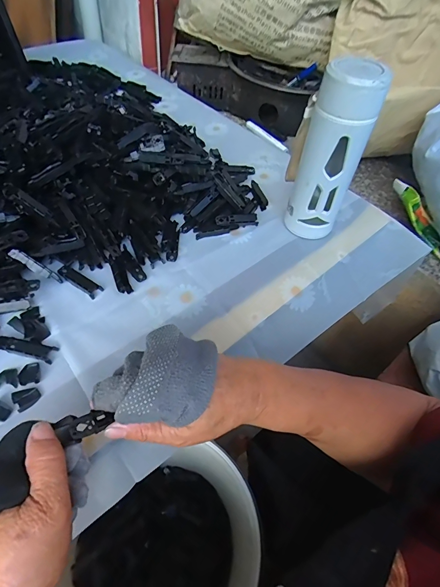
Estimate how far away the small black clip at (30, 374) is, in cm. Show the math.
Endpoints: (29, 363), (29, 383)
Physical size ≈ 2.1 cm
Size in the image = 383 − 363 = 20 px
Focal length ≈ 340 px
Distance from the camera = focal length × physical size ÷ size in the image = 340 × 2.1 ÷ 20 = 35.7 cm
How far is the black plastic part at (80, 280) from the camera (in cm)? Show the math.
Endpoints: (59, 268), (96, 294)
Physical size ≈ 5.6 cm
Size in the image = √((96 − 59)² + (294 − 268)²) = 45 px
Distance from the camera = focal length × physical size ÷ size in the image = 340 × 5.6 ÷ 45 = 42.3 cm
